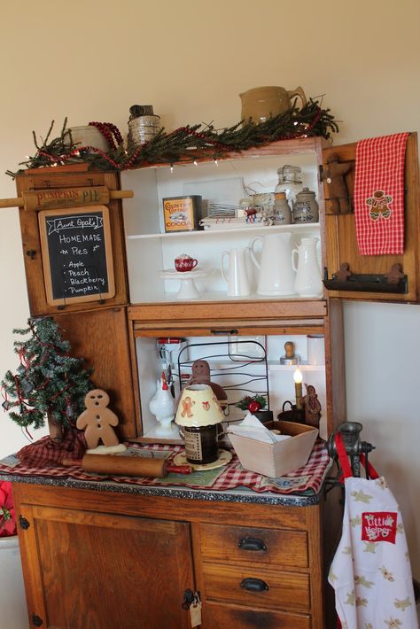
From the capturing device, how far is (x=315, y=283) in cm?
194

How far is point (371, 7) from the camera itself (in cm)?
204

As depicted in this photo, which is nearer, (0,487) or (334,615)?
(334,615)

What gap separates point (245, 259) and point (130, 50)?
3.15 feet

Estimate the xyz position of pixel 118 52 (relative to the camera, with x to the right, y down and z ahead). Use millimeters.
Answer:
(-354, -1011, 2363)

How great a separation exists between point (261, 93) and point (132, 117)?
461mm

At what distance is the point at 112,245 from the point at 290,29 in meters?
0.98

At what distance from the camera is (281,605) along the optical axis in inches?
67.2

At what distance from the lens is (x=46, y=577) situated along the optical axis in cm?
200

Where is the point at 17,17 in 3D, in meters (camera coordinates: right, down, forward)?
(-0.78, -1.21, 2.48)

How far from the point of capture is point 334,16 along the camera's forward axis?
208cm

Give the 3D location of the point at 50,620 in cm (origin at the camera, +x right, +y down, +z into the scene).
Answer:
(-53, 101, 202)

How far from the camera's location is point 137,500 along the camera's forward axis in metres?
1.83

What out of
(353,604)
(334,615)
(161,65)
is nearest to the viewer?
(353,604)

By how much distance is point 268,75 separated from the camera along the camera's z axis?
218 cm

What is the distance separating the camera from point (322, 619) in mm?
1679

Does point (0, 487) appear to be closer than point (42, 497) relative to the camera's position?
No

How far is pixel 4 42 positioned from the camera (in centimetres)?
252

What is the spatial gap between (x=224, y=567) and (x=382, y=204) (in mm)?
1109

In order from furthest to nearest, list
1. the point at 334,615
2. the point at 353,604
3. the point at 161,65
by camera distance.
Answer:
the point at 161,65 → the point at 334,615 → the point at 353,604

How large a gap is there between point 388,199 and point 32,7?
5.67 feet

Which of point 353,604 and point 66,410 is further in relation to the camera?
point 66,410

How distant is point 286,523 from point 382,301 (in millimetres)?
664
